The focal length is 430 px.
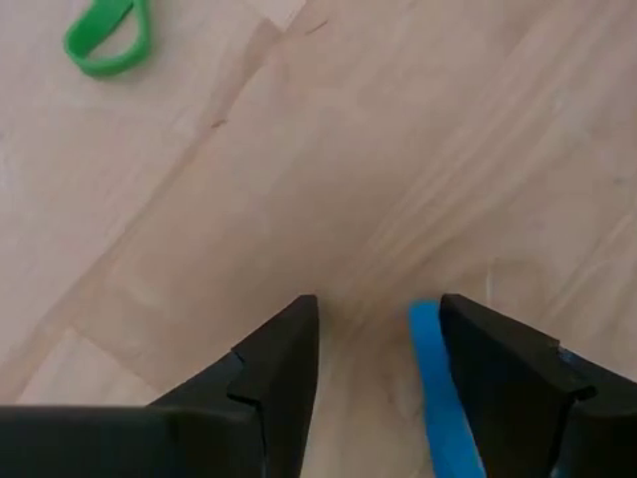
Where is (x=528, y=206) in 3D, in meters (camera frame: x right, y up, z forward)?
(0.052, 0.008, 0.103)

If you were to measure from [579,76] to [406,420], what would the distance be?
9.5cm

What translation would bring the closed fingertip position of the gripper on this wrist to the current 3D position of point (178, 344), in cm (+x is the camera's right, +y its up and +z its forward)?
(-5.0, -0.6, 0.0)

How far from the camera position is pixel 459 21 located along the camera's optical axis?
10.1 centimetres

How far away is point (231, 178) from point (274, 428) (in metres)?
0.06

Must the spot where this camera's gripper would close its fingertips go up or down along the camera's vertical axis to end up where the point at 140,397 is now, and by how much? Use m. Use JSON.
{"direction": "down", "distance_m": 0.020}

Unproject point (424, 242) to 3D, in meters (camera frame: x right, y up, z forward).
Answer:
(0.026, -0.001, 0.105)

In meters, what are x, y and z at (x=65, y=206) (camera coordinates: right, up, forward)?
(-0.062, 0.008, 0.108)

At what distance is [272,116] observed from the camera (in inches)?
4.11

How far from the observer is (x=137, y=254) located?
0.354 ft

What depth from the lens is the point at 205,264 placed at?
107 millimetres

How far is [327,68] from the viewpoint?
0.10m

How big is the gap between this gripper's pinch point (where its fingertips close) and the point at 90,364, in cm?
7.3

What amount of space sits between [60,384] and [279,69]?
0.10 metres

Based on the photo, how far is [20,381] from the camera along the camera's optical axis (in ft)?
0.36

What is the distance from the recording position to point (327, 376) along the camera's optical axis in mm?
108

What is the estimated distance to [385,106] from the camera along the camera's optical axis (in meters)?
0.10

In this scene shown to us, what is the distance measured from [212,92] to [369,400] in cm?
8.5

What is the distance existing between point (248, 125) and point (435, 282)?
5.9cm

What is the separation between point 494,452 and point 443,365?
0.03m

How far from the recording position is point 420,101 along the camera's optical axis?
0.10 m

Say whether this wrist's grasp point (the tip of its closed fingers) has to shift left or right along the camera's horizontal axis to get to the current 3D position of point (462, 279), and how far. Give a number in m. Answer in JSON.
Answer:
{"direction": "right", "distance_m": 0.021}
